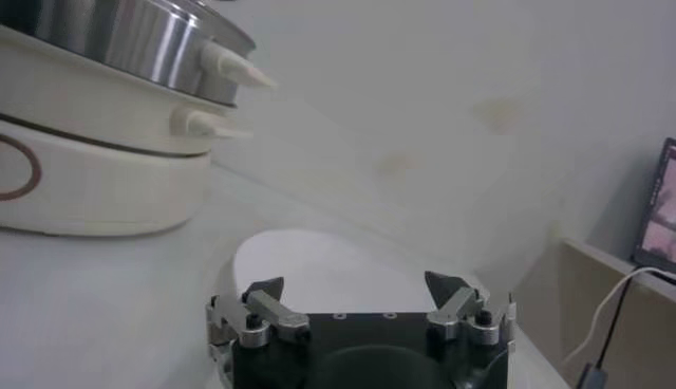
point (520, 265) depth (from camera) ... 0.744 metres
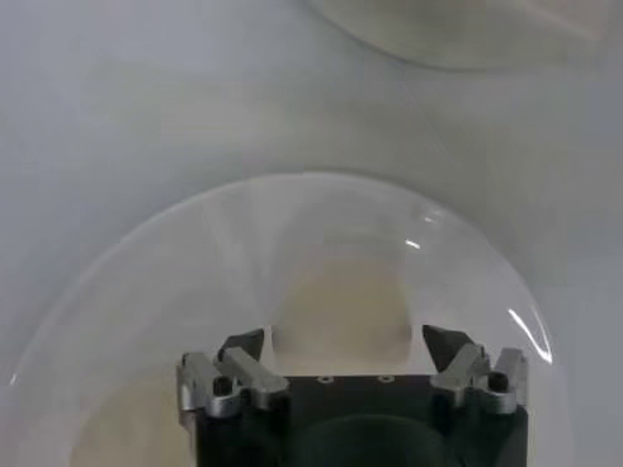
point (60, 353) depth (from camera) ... 0.202 metres
